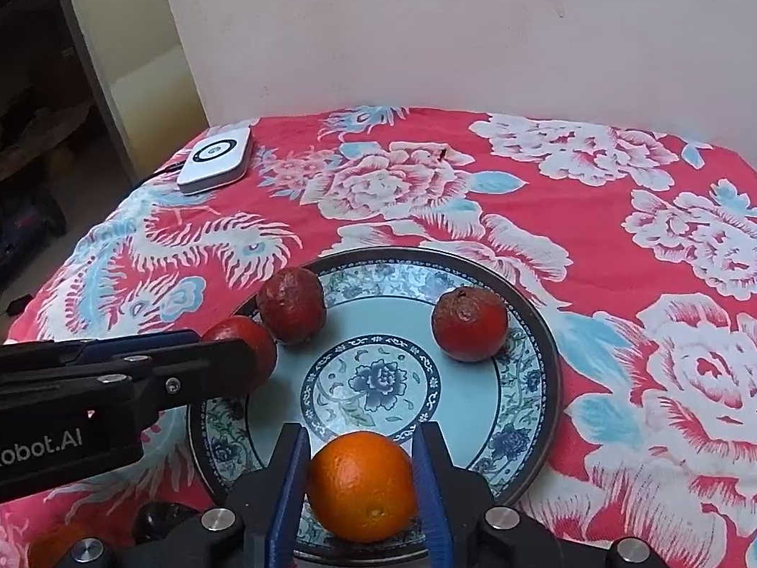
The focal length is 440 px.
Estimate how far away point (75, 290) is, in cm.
27.6
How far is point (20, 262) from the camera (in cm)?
138.1
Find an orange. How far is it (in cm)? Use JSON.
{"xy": [360, 486], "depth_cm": 11.1}
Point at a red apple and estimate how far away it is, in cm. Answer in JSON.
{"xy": [471, 317], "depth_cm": 15.8}
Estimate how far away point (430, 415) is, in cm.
16.2
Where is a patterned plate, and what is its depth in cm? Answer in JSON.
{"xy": [376, 370], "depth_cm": 18.2}
